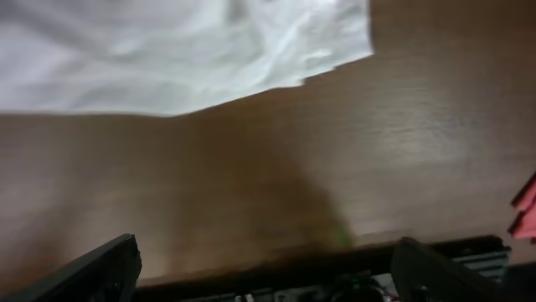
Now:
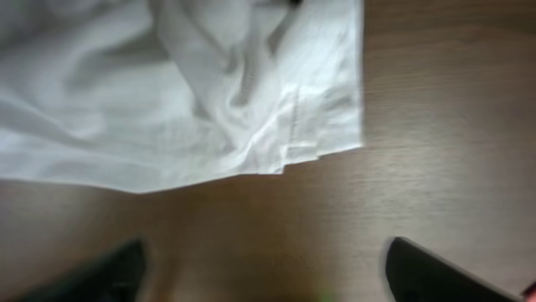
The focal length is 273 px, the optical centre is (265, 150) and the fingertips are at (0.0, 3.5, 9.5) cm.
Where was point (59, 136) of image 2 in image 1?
[101, 53]
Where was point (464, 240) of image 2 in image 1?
[462, 151]
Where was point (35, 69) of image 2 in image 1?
out of view
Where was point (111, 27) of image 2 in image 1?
out of view
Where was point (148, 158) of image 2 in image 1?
[182, 75]
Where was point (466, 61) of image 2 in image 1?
out of view
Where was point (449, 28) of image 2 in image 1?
out of view
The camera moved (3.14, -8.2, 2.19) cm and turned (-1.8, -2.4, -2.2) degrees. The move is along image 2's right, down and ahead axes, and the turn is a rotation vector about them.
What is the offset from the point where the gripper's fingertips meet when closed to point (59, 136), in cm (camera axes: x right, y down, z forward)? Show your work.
Match in image 1: (101, 53)
Lens distortion: small
Corrected for the turn = (101, 53) rotated by (1.8, 2.4, 2.2) degrees = (118, 40)
Shift in y = 40 - 136 = -96 px
Pixels from centre = 40 - 150 = -110 px
Depth = (focal length * move down - pixels from centre * move ahead) / shift = (273 * (-8.2) - (-110) * 2.19) / (-96) = (-2238.6 - (-240.9)) / (-96) = -1997.7 / (-96) = 20.8 cm
Right of the camera ≈ -16.0 cm
Down from the camera ≈ -1.1 cm
Offset = (right, down, depth) - fingertips = (-16.0, -1.1, 20.8) - (0.0, 3.5, 9.5) = (-16.0, -4.6, 11.3) cm
Would closing now pinch that exact spot? no
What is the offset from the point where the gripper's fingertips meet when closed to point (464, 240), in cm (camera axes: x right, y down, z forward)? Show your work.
Match in image 1: (462, 151)
Lens distortion: small
Corrected for the turn = (462, 151) rotated by (1.8, 2.4, 2.2) degrees = (480, 150)
Shift in y = 150 - 240 = -90 px
Pixels from centre = 150 - 150 = 0 px
Depth = (focal length * move down - pixels from centre * move ahead) / shift = (273 * (-8.2) - 0 * 2.19) / (-90) = (-2238.6 - 0) / (-90) = -2238.6 / (-90) = 24.9 cm
Right of the camera ≈ 18.4 cm
Down from the camera ≈ 8.3 cm
Offset = (right, down, depth) - fingertips = (18.4, 8.3, 24.9) - (0.0, 3.5, 9.5) = (18.4, 4.8, 15.4) cm
Would closing now pinch that exact spot? no
